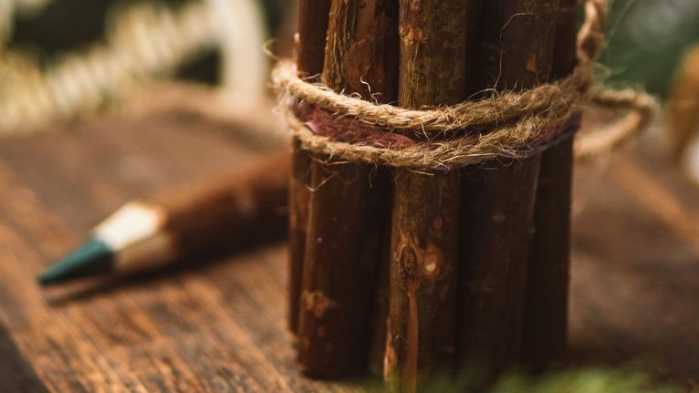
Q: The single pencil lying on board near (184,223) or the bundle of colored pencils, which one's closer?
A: bundle of colored pencils
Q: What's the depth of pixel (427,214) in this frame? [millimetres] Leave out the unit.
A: 236
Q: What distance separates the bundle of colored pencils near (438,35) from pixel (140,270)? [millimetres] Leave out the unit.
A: 86
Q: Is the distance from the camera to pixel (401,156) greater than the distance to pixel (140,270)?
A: no
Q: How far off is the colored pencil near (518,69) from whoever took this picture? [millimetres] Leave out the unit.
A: 235
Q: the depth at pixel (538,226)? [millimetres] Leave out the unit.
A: 250
